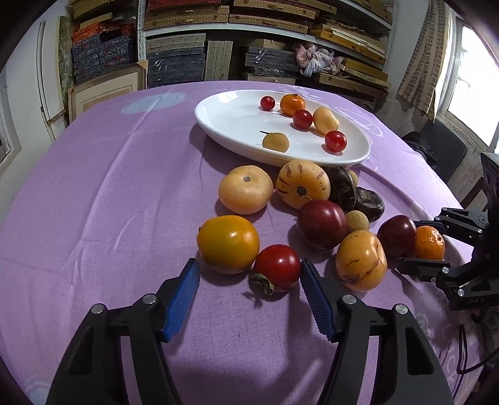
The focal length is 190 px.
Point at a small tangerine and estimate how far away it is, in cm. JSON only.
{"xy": [292, 104], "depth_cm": 29.0}
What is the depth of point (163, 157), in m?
0.211
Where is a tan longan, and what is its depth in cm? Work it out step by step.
Location: (276, 141)
Edges: (263, 138), (289, 144)
Apparent span = sqrt((289 - 263)**2 + (144 - 138)**2) = 27 px
Physical span ~ 2.9 cm
Depth = focal length * physical span / apparent span = 190 * 2.9 / 27 = 20.4 cm
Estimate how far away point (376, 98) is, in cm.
124.2
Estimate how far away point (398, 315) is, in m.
0.054
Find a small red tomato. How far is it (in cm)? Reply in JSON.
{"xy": [277, 267], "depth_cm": 10.9}
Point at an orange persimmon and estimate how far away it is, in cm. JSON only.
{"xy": [228, 244], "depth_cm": 11.0}
